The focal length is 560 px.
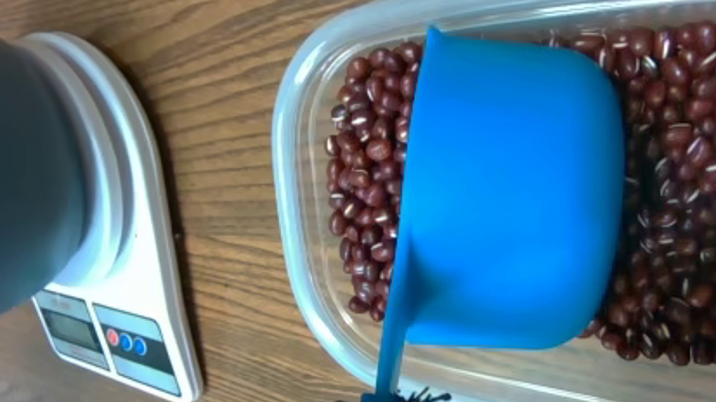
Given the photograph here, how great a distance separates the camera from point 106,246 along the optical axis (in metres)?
0.310

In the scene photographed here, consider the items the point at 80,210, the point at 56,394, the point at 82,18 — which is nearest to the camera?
the point at 80,210

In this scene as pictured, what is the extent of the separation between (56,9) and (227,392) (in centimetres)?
25.2

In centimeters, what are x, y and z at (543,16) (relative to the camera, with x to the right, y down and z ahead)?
(4.6, -4.5, 13.8)

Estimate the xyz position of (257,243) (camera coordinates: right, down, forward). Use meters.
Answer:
(-0.052, 0.022, 0.297)

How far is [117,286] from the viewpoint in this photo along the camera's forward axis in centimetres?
34.1

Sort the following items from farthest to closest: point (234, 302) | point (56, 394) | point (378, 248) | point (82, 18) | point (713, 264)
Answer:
point (56, 394) → point (82, 18) → point (234, 302) → point (378, 248) → point (713, 264)

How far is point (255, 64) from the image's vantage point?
0.889 feet

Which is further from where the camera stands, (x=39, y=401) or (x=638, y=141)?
(x=39, y=401)

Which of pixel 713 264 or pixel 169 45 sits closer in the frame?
pixel 713 264

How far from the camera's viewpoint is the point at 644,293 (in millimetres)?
151

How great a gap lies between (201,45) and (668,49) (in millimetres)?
219

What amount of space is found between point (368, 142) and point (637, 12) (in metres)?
0.076

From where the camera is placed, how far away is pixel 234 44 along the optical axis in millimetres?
276

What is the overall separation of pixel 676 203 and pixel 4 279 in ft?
0.907

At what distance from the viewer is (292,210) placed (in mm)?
177

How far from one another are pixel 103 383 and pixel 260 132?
26.7 centimetres

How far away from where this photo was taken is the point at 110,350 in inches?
14.70

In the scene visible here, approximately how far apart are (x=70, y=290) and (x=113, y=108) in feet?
0.467

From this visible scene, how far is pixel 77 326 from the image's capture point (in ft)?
1.274

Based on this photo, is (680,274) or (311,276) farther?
(311,276)

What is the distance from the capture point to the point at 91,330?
379mm

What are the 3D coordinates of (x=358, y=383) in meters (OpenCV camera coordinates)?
(0.000, 0.091, 0.277)
